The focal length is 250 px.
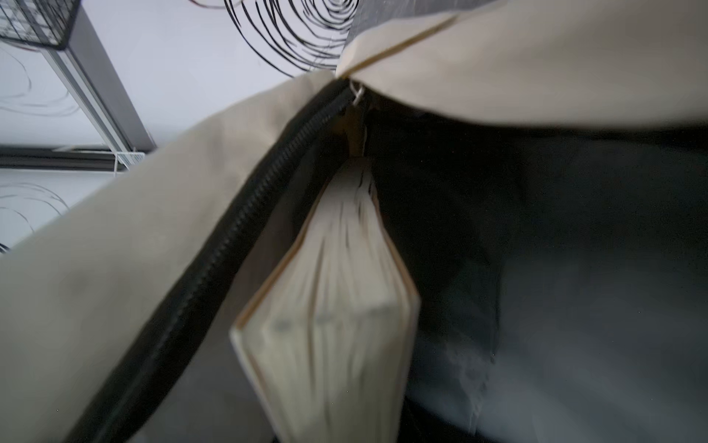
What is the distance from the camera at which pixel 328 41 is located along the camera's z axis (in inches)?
17.80

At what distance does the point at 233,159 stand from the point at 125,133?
66.5 cm

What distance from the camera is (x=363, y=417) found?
0.051 m

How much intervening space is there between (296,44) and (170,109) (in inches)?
12.19

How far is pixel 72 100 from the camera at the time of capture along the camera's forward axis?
1.530 ft

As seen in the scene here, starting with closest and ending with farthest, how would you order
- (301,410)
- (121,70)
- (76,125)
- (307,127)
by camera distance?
(301,410) < (307,127) < (121,70) < (76,125)

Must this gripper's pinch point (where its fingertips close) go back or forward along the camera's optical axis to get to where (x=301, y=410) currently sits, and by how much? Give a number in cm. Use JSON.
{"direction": "back", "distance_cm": 4.6}

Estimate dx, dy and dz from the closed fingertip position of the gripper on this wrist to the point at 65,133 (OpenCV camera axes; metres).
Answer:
(-0.598, -0.224, 0.428)

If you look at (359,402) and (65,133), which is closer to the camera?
(359,402)

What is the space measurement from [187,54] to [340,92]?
51.6cm

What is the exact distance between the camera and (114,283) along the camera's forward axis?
52 millimetres

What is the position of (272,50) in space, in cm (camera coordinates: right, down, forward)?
(-13.7, -29.2, 45.5)

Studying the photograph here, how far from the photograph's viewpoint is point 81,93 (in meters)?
0.415

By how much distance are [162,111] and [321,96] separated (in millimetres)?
630

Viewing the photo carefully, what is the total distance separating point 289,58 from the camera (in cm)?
47.3

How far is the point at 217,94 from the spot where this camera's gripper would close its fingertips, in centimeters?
58.8

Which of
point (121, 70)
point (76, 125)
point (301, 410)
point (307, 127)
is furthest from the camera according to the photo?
point (76, 125)

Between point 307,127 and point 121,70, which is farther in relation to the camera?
point 121,70

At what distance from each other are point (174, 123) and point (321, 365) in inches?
27.35

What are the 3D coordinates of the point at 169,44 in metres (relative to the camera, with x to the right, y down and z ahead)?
(-0.301, -0.279, 0.419)

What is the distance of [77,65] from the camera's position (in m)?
0.382

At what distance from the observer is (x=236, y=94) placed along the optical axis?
20.80 inches

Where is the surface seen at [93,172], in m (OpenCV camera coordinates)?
(-0.588, -0.104, 0.573)

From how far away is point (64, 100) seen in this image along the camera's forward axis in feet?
1.517

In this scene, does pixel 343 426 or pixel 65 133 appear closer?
pixel 343 426

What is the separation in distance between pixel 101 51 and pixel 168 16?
0.134 meters
